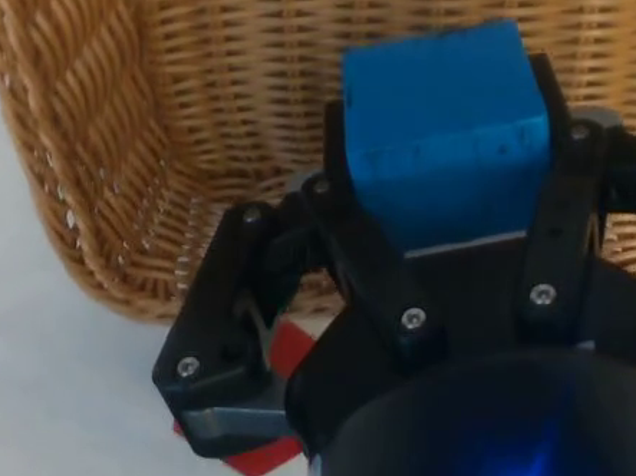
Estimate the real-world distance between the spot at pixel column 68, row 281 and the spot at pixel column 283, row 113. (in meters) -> 0.140
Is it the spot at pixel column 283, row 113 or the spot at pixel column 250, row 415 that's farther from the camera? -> spot at pixel column 283, row 113
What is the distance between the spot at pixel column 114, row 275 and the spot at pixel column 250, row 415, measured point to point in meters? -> 0.161
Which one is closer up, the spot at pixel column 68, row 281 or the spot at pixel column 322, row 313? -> spot at pixel column 322, row 313
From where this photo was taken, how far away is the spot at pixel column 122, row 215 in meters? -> 0.307
